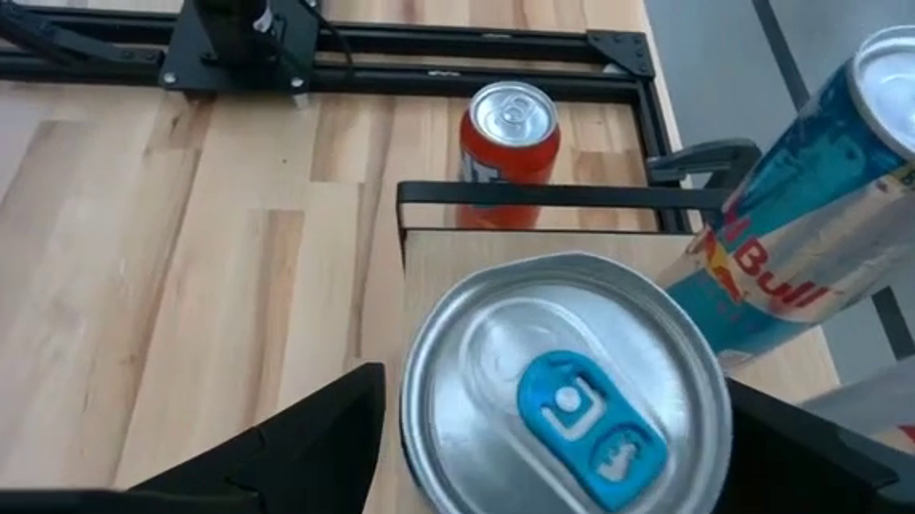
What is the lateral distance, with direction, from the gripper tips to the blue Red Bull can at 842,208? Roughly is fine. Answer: Best guess: 0.08m to the right.
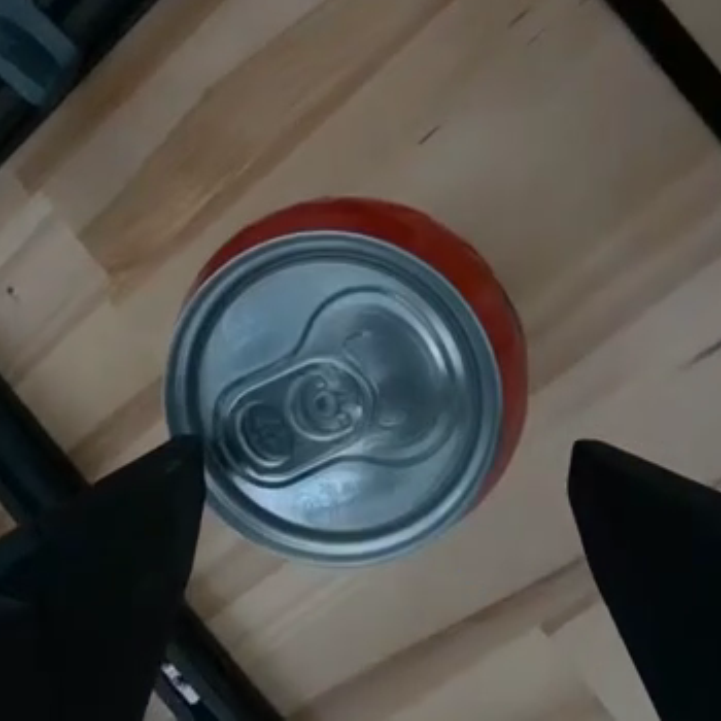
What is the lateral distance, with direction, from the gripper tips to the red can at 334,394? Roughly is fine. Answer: Best guess: 0.01m to the left.
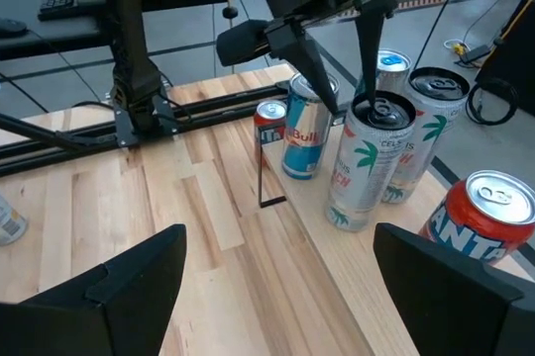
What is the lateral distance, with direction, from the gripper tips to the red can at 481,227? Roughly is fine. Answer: Best guess: 0.17m to the right.
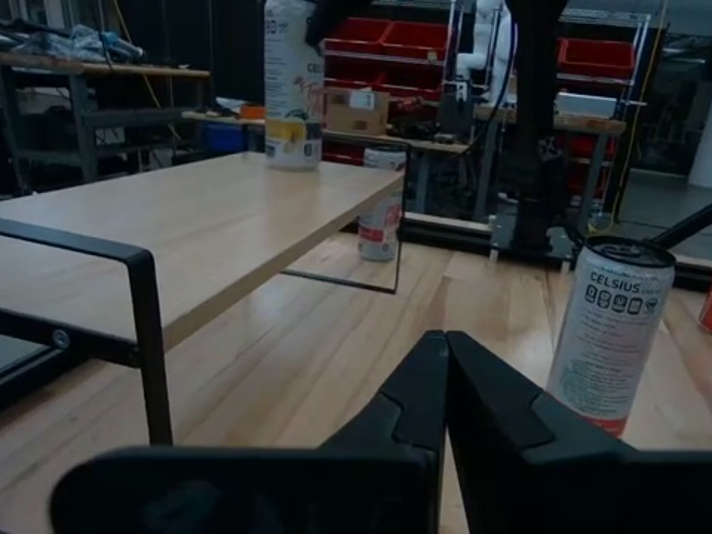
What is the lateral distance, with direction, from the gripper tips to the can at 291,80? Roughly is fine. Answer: Best guess: 0.12m to the left.
